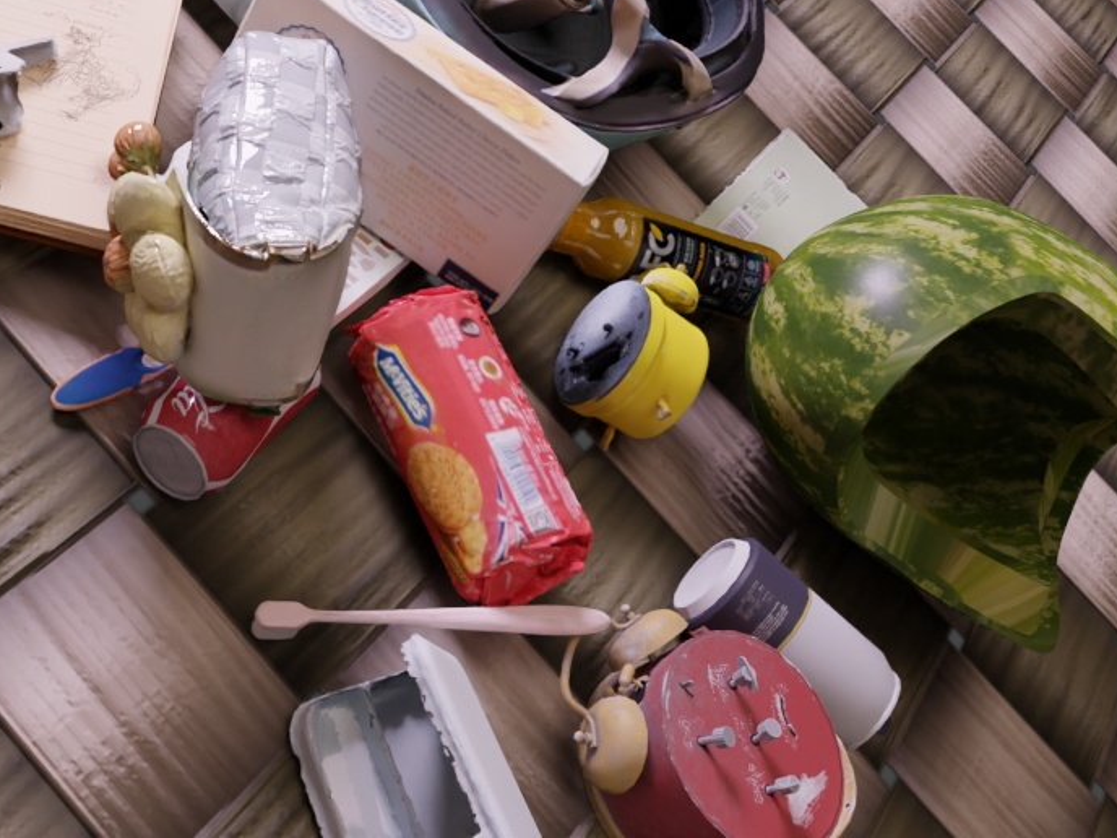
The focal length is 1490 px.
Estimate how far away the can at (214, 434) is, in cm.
73.0
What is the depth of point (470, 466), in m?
0.73
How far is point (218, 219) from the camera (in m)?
0.65
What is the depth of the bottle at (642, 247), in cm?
93.9
